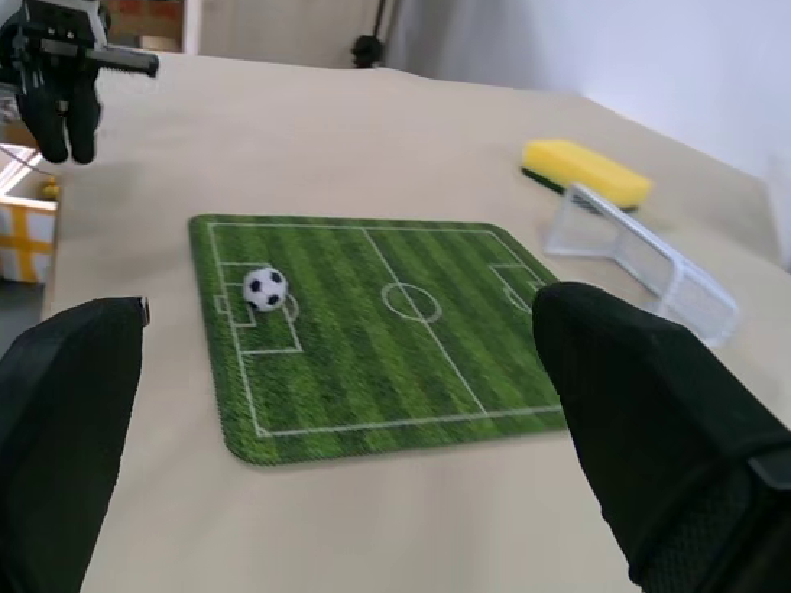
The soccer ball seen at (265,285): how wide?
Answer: 0.023 m
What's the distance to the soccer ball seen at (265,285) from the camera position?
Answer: 0.296 m
